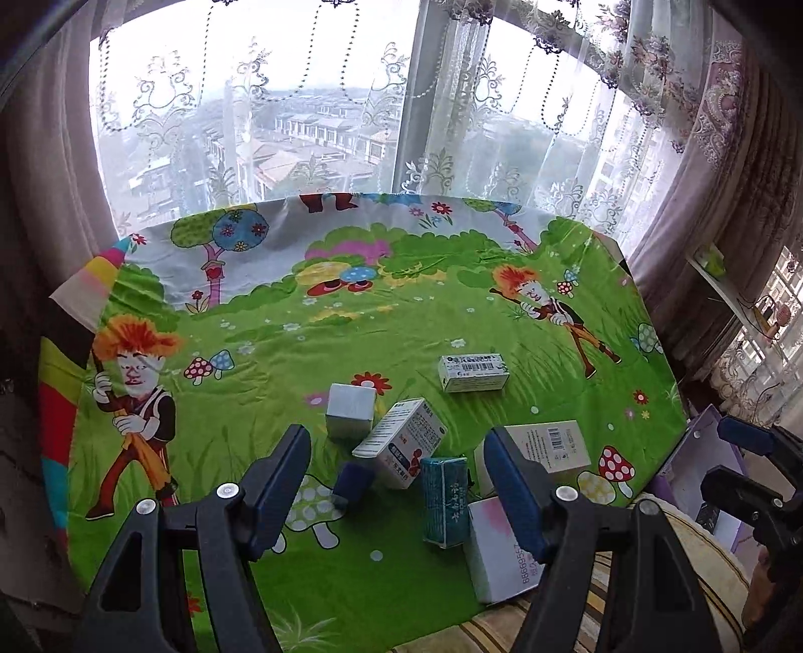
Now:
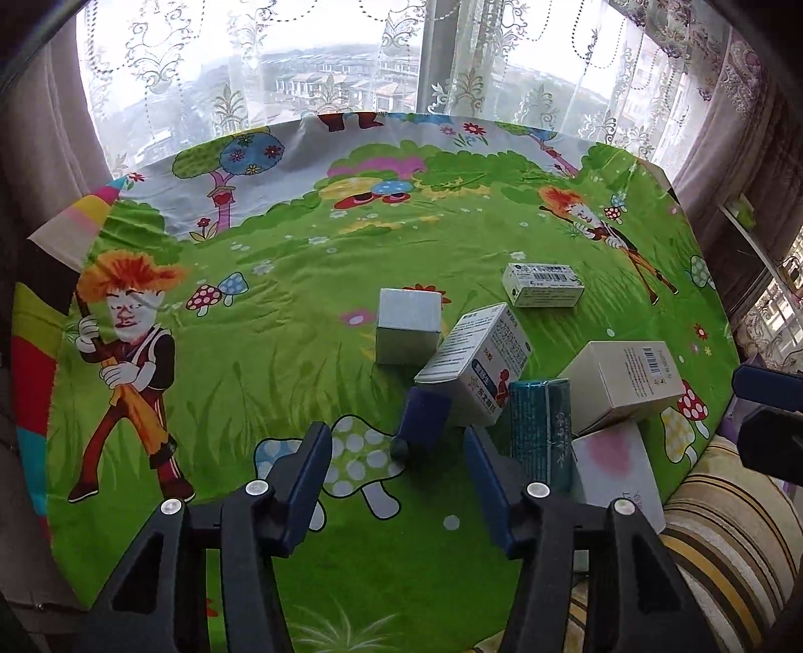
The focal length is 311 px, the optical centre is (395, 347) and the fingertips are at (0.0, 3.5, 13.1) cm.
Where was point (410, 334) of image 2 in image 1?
[349, 420]
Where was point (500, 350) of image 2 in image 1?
[414, 435]
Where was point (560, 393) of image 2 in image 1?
[455, 469]
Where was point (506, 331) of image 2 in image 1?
[421, 421]
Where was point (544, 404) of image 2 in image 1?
[440, 477]
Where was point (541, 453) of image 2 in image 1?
[439, 511]
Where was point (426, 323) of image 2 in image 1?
[361, 413]
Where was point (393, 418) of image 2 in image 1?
[335, 480]
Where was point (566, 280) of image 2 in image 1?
[493, 368]
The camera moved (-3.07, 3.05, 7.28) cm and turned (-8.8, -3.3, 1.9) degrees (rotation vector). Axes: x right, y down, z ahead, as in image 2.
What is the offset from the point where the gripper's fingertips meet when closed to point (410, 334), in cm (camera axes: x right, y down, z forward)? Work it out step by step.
Same point in image 1: (349, 420)
Lens distortion: small
Corrected for the turn = (349, 420) rotated by (8.8, 3.3, -1.9) degrees = (370, 372)
Disparity in x = 370 - 410 = -40 px
Pixels from centre = 370 - 395 = -25 px
Depth = (focal length * move right - pixels from centre * move ahead) / disparity = (311 * (-3.07) - (-25) * 7.28) / (-40) = (-954.77 - (-182)) / (-40) = -772.77 / (-40) = 19.3 cm
Right of the camera = (x - centre x) * depth / focal length = (410 - 395) * 19.3 / 311 = 0.9 cm
Down from the camera = (y - centre y) * depth / focal length = (334 - 347) * 19.3 / 311 = -0.8 cm
Offset = (right, down, depth) - fingertips = (0.9, -0.8, 19.3) - (0.0, 3.5, 13.1) = (0.9, -4.3, 6.2) cm
Between the fingers? no
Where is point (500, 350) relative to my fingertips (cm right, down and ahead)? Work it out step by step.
Same point in image 1: (414, 435)
Lens distortion: small
Corrected for the turn = (414, 435) rotated by (8.8, 3.3, -1.9) degrees = (433, 385)
Disparity in x = 433 - 500 = -67 px
Pixels from centre = 433 - 395 = 38 px
Depth = (focal length * move right - pixels from centre * move ahead) / disparity = (311 * (-3.07) - 38 * 7.28) / (-67) = (-954.77 - 276.64) / (-67) = -1231.41 / (-67) = 18.4 cm
Right of the camera: about 6.4 cm
Down from the camera: about 0.2 cm
Offset = (right, down, depth) - fingertips = (6.4, 0.2, 18.4) - (0.0, 3.5, 13.1) = (6.4, -3.3, 5.3) cm
Between the fingers? no
